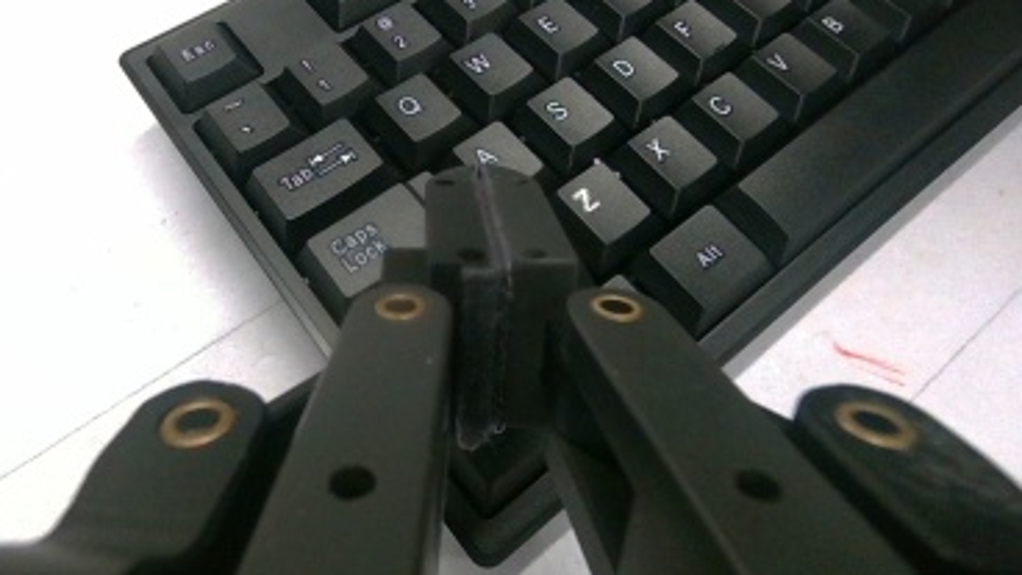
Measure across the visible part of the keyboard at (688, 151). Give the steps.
True span: about 16.2 cm
Edge pixels: (181, 151), (965, 151)
Span in pixels = 965 - 181 = 784 px
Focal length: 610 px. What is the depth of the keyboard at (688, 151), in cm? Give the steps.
Distance = focal length * true span / span in pixels = 610 * 16.2 / 784 = 12.6 cm
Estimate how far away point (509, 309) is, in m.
0.074
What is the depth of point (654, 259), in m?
0.107
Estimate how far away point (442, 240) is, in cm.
7.9
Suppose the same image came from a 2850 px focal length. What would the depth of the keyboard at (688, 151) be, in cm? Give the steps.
Distance = focal length * true span / span in pixels = 2850 * 16.2 / 784 = 58.9 cm
